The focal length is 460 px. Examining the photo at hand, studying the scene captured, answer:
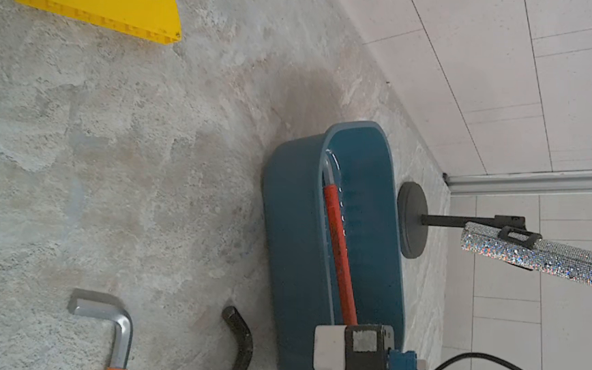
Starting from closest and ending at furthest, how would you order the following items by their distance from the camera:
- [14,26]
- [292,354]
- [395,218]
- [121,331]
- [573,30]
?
[14,26] < [121,331] < [292,354] < [395,218] < [573,30]

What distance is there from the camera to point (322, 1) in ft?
1.619

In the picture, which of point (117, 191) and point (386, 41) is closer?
point (117, 191)

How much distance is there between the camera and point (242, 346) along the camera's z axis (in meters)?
0.363

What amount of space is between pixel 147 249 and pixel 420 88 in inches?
20.37

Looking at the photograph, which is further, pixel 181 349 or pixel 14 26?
pixel 181 349

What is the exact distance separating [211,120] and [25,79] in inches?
5.16

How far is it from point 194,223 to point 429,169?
573 mm

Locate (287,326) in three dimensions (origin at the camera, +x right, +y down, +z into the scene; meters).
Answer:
(-0.006, 0.112, 0.392)

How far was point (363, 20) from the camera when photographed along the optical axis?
579 mm

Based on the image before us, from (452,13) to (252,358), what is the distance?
1.400 feet

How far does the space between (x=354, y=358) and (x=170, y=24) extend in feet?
0.746

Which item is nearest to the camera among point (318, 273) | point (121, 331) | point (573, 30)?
point (121, 331)

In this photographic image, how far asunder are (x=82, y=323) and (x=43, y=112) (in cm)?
10.6

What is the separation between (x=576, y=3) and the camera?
1.599ft

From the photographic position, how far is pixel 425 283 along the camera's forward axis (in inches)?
30.15

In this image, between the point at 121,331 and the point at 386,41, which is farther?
the point at 386,41

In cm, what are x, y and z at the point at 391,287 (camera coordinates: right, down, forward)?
(10.4, 10.4, 49.3)

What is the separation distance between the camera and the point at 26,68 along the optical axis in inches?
9.20

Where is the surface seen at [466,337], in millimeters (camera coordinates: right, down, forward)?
(325, 271, 856)

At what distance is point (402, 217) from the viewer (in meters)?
0.655

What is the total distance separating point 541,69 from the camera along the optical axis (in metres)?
0.597

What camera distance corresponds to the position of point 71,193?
252 millimetres
